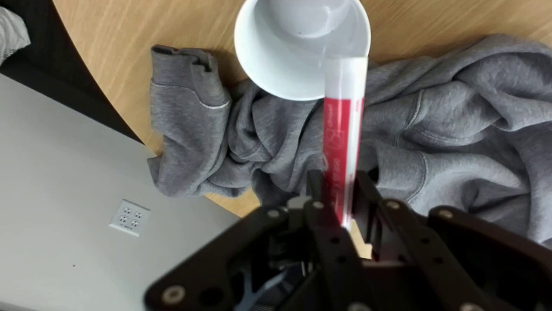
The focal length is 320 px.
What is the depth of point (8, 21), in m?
1.185
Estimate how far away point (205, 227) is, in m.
1.572
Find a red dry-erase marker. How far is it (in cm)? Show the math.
Position in the image: (343, 133)
Edges: (323, 140), (359, 143)
Span in the image = sqrt((359 - 323)^2 + (143 - 140)^2) = 36 px
Physical span ≈ 1.7 cm
Depth = focal length * physical span / span in the image = 320 * 1.7 / 36 = 15.1 cm
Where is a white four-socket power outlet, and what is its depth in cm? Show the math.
Position in the image: (130, 217)
Edges: (123, 231), (136, 204)
Span in the image = sqrt((136 - 123)^2 + (231 - 204)^2) = 30 px
Physical span ≈ 12.7 cm
Depth = focal length * physical span / span in the image = 320 * 12.7 / 30 = 135.5 cm
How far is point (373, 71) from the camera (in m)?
0.288
